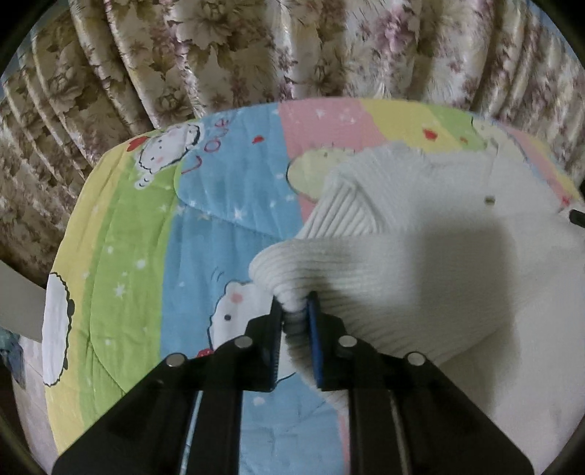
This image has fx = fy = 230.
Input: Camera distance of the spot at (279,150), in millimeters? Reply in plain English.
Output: The distance between the lens and the spot at (279,150) is 218 mm.
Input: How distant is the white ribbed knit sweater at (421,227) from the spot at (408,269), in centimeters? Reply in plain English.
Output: The vector from the spot at (408,269) to the white ribbed knit sweater at (421,227) has a length of 4.0 cm.
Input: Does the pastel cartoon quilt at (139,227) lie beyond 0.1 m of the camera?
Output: Yep.
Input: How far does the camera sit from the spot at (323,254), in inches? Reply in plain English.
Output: In this image, the depth of the spot at (323,254) is roughly 5.3 in.
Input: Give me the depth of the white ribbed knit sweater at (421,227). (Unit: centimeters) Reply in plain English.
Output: The white ribbed knit sweater at (421,227) appears at a camera distance of 14.9 cm.
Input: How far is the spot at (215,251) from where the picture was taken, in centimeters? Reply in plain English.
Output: Relative to the camera, the spot at (215,251) sits at a depth of 16.4 cm.
